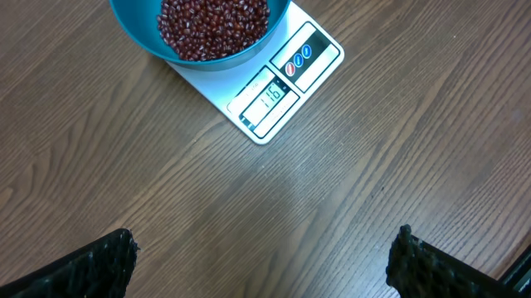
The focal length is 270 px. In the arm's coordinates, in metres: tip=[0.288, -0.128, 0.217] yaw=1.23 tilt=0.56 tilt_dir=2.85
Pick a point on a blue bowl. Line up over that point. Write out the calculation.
Blue bowl: at (135, 12)
Where the gripper would land: (270, 198)
Offset right in the picture ≈ -0.133 m
Offset up in the picture ≈ 0.182 m
Picture right, in the arm's axes = (cos(yaw), sin(yaw)) = (cos(1.23), sin(1.23)) = (0.334, 0.942)
Picture up, in the arm's axes = (-sin(yaw), cos(yaw)) = (-0.942, 0.334)
Move = offset right × picture right + offset up × picture up = -0.133 × (0.334, 0.942) + 0.182 × (-0.942, 0.334) = (-0.216, -0.064) m
New position = tip + move = (0.288, -0.128) + (-0.216, -0.064) = (0.072, -0.192) m
Distance to move = √((-0.216)² + (-0.064)²) = 0.225 m
Lined up before the move (within 0.02 m)? 0.225 ≥ 0.02, so no
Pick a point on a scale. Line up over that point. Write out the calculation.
Scale: at (259, 91)
Where the gripper would land: (270, 198)
Offset right in the picture ≈ -0.014 m
Offset up in the picture ≈ 0.122 m
Picture right, in the arm's axes = (cos(yaw), sin(yaw)) = (cos(1.23), sin(1.23)) = (0.334, 0.942)
Picture up, in the arm's axes = (-sin(yaw), cos(yaw)) = (-0.942, 0.334)
Move = offset right × picture right + offset up × picture up = -0.014 × (0.334, 0.942) + 0.122 × (-0.942, 0.334) = (-0.120, 0.028) m
New position = tip + move = (0.288, -0.128) + (-0.120, 0.028) = (0.168, -0.100) m
Distance to move = √((-0.120)² + 0.028²) = 0.123 m
Lined up before the move (within 0.02 m)? 0.123 ≥ 0.02, so no
